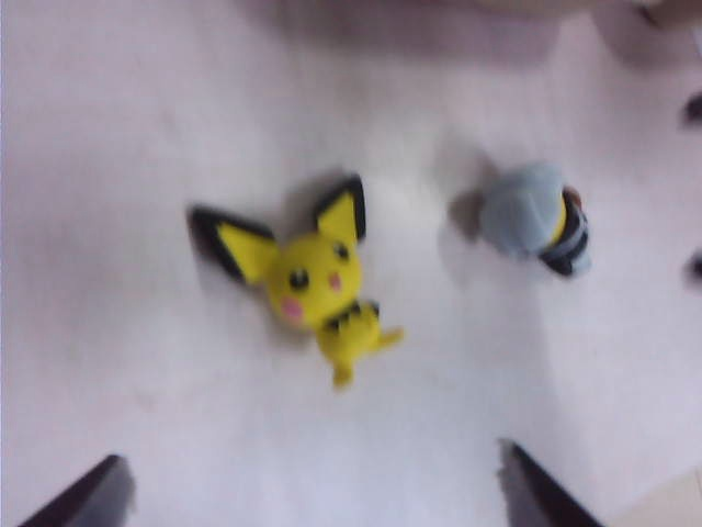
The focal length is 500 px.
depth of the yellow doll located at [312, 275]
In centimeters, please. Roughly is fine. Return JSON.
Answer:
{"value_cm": 16}
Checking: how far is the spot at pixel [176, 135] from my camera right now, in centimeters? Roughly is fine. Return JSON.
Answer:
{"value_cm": 17}
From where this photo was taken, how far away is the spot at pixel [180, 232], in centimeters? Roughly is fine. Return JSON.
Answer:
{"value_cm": 17}
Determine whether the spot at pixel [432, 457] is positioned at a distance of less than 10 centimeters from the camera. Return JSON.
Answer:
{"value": false}
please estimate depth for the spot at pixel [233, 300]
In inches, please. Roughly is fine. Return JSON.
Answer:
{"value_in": 7}
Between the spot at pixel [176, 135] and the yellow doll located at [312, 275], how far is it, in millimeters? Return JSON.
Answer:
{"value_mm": 70}
